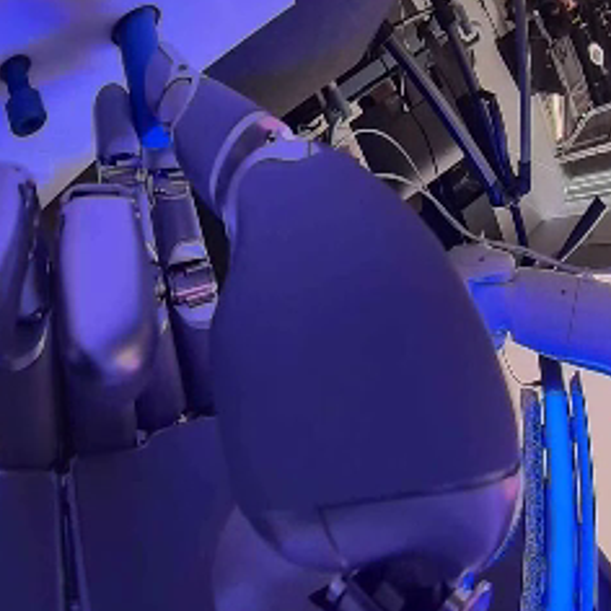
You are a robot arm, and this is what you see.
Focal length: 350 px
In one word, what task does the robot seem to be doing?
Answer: Grasping
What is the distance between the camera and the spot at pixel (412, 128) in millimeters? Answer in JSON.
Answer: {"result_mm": 1431}
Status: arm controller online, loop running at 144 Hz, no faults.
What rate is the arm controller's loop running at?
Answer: The loop is running at 144 Hz.
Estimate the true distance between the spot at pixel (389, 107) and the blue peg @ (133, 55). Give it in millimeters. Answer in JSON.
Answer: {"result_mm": 1600}
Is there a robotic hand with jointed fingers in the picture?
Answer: Yes, there is.
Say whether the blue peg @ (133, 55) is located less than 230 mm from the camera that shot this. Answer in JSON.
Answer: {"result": true}
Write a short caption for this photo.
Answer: Robot hand reaching for a blue peg
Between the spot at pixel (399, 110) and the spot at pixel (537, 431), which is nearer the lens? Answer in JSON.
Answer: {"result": "spot at pixel (537, 431)"}
